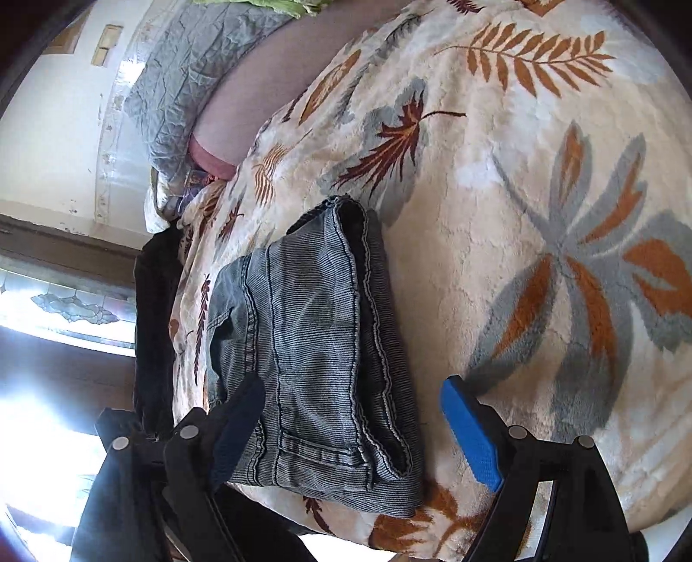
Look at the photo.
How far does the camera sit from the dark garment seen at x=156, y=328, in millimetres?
619 millimetres

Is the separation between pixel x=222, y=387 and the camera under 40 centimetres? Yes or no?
Yes

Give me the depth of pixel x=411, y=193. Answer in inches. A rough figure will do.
6 inches

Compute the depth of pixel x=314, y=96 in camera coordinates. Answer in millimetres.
340 millimetres

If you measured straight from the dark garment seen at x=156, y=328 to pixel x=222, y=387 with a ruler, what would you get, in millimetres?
621 millimetres

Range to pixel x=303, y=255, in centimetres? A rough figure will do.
17 centimetres

